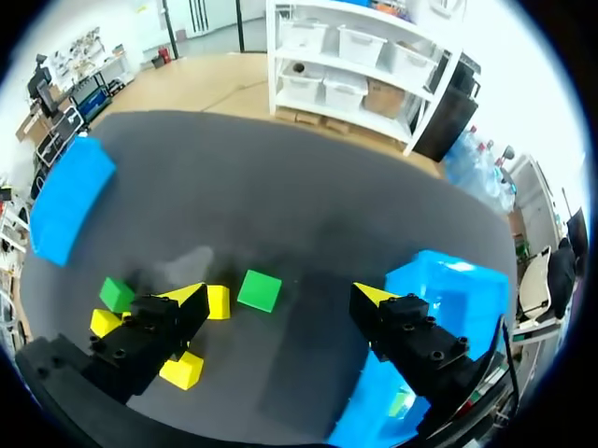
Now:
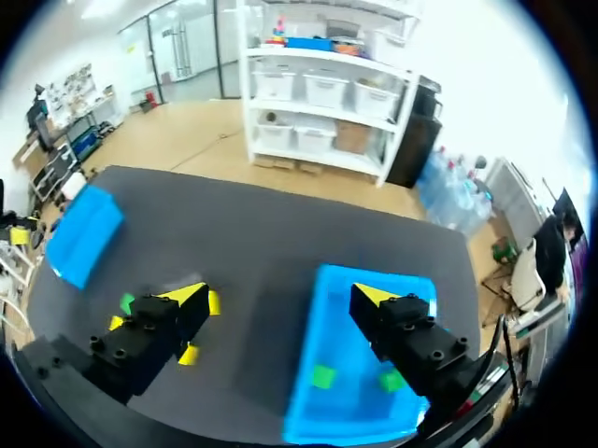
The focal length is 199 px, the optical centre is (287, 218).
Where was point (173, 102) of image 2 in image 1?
[188, 56]
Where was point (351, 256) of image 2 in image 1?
[419, 235]
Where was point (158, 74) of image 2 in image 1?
[172, 30]
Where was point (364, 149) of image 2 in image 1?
[395, 114]
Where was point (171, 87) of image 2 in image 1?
[186, 43]
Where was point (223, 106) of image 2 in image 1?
[243, 59]
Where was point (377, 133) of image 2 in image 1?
[410, 100]
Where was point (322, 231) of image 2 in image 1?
[386, 196]
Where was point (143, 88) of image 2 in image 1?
[156, 45]
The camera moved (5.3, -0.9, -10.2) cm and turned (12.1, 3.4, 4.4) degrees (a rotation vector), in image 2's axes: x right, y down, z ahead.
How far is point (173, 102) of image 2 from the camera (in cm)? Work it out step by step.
Same point in image 1: (188, 56)
Lens distortion: too large to triangulate
Depth by eye ≈ 297.1 cm
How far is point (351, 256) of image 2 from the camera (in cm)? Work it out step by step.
Same point in image 1: (419, 235)
Lens distortion: too large to triangulate
Depth by eye ≈ 32.0 cm
